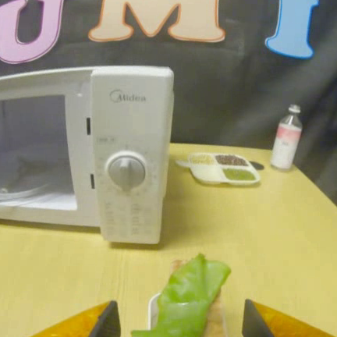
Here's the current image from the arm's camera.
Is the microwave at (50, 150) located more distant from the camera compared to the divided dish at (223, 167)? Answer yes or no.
no
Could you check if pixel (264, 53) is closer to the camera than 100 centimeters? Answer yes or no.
yes
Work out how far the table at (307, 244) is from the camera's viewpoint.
34.7 centimeters
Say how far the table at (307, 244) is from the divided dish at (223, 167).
28.0 centimeters
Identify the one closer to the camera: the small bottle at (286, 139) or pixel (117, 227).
pixel (117, 227)
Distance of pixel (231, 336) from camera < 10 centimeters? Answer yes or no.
no
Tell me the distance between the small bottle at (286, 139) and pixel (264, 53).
29.0 centimeters
